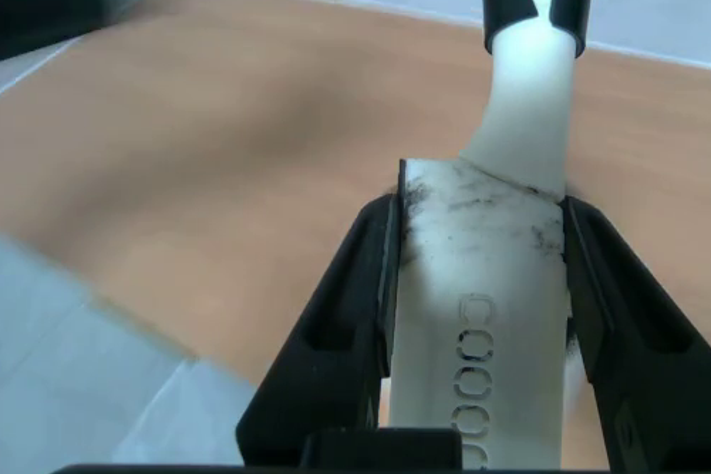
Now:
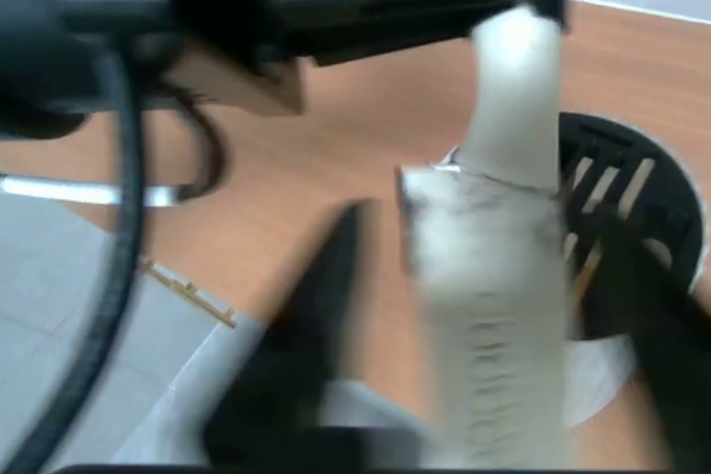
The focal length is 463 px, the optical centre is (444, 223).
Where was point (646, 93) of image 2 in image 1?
[596, 125]
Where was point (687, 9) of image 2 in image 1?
[633, 45]
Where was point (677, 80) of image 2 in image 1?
[625, 112]
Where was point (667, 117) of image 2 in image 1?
[616, 148]
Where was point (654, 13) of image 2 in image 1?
[603, 48]
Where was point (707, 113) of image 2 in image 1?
[653, 144]
